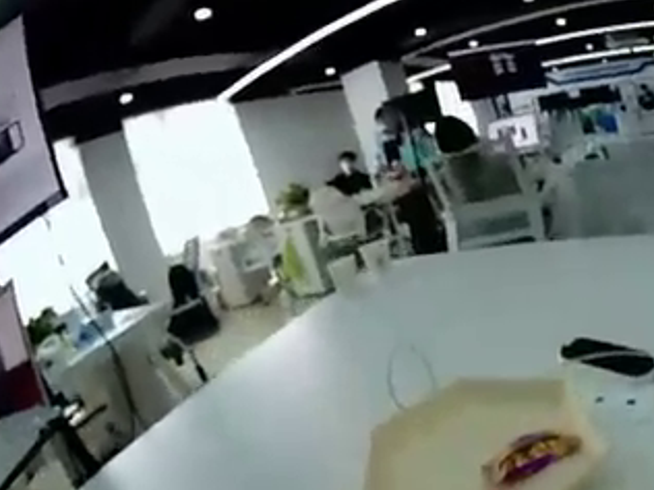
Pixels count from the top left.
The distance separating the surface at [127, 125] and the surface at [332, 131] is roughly 3.17 meters.
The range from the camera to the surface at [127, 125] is 4.86 meters.
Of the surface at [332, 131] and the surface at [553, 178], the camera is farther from the surface at [332, 131].
